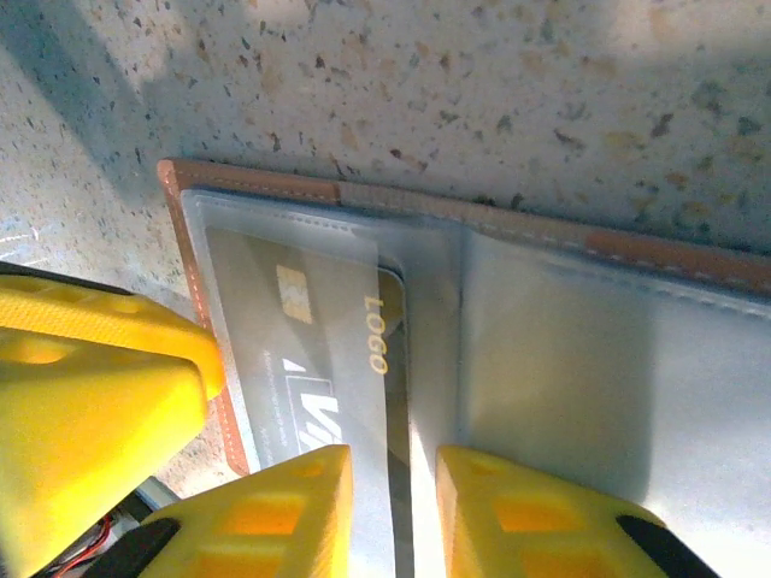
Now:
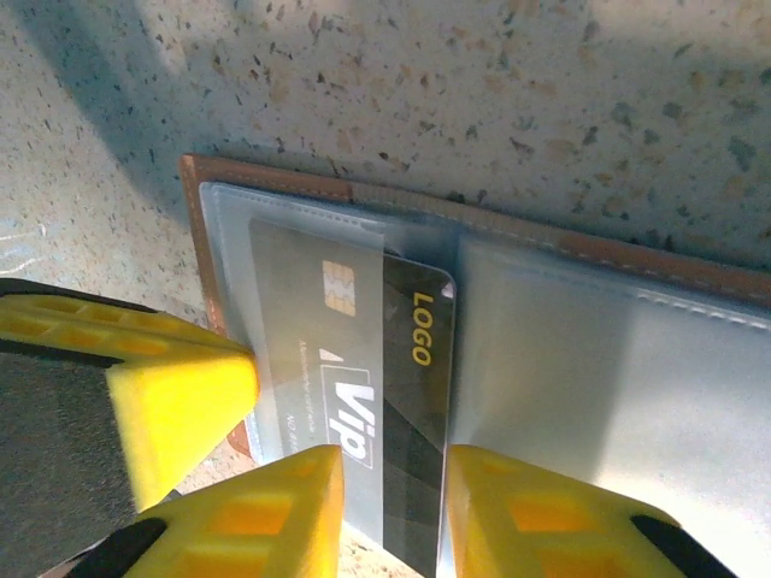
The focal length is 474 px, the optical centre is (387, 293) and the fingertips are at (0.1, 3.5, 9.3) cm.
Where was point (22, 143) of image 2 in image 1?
[7, 143]
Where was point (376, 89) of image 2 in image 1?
[386, 74]
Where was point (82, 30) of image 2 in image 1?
[56, 16]
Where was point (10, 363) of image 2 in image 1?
out of view
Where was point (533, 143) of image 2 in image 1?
[584, 137]
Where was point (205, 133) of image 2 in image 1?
[193, 129]
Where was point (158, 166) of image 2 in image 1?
[145, 167]
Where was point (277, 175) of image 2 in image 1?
[260, 178]
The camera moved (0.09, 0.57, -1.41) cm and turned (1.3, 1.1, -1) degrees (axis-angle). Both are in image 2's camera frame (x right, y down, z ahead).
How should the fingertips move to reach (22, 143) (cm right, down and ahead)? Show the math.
Match in image 1: (7, 143)
Lens distortion: small
Without the rotation = (7, 143) rotated by (-1.3, -1.1, 1) degrees = (-3, 146)
Shift in x = -3 - 22 = -25 px
Pixels from centre = -3 - 387 = -390 px
Depth = (focal length × move right - pixels from centre × move ahead) / shift = (474 × 0.09 - (-390) × (-1.41)) / (-25) = (42.66 - 549.9) / (-25) = -507.24 / (-25) = 20.3 cm
Right of the camera ≈ -15.9 cm
Down from the camera ≈ -6.5 cm
From the fingertips = (right, down, depth) - fingertips = (-15.9, -6.5, 20.3) - (0.1, 3.5, 9.3) = (-16.0, -10.0, 11.0) cm
Between the fingers? no
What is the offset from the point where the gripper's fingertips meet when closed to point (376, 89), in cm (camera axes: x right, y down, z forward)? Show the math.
Match in image 1: (386, 74)
Lens distortion: small
Without the rotation = (386, 74) rotated by (-1.3, -1.1, 1) degrees = (381, 87)
Shift in x = 381 - 376 = 5 px, too small to triangulate
Depth by eye ≈ 8.7 cm
Right of the camera = (x - centre x) × depth / focal length = (376 - 387) × 8.7 / 474 = -0.2 cm
Down from the camera = (y - centre y) × depth / focal length = (89 - 293) × 8.7 / 474 = -3.7 cm
From the fingertips = (right, down, depth) - fingertips = (-0.2, -3.7, 8.7) - (0.1, 3.5, 9.3) = (-0.3, -7.2, -0.6) cm
Between the fingers? no
